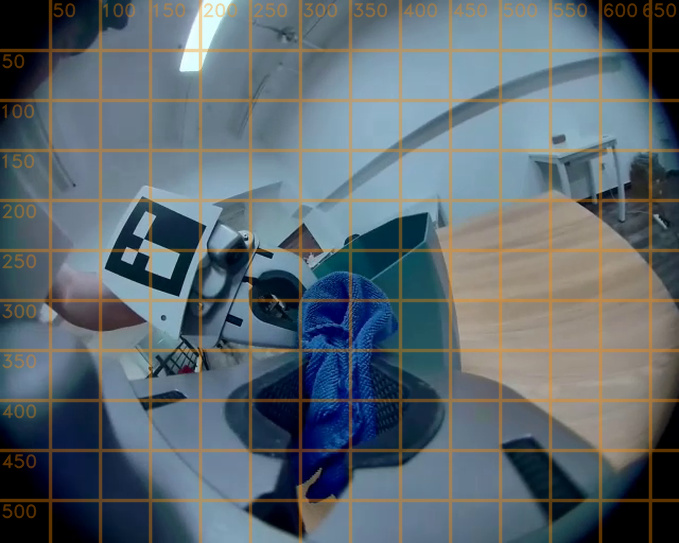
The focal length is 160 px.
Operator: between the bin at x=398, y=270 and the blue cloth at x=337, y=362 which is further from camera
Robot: bin
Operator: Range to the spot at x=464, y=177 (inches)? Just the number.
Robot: 55.2
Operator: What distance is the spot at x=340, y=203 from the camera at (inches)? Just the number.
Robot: 98.4
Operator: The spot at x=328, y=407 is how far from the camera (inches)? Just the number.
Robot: 2.6
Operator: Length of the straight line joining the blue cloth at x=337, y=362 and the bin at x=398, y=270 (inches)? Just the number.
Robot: 3.1
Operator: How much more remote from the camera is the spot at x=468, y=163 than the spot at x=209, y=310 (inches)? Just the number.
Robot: 46.6
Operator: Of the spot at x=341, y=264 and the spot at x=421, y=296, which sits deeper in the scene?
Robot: spot at x=341, y=264
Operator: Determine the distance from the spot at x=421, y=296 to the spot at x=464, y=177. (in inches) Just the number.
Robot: 85.1
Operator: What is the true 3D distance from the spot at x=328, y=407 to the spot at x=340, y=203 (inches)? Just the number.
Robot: 105.9
